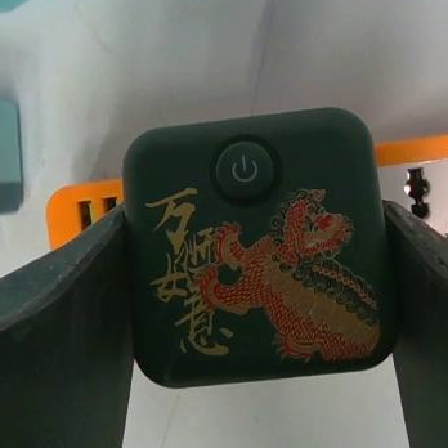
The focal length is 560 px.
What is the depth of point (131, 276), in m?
0.119
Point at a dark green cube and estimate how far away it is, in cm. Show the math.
Location: (265, 295)
Opposite edges: (243, 118), (271, 377)
Size in pixels = √((271 − 243)² + (377 − 118)²) = 261 px
Physical size ≈ 5.3 cm
Depth = focal length × physical size / size in pixels = 560 × 5.3 / 261 = 11.4 cm
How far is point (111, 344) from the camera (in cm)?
11.1
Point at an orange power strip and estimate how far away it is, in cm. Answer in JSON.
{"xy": [80, 202], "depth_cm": 19.0}
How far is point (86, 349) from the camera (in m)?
0.095
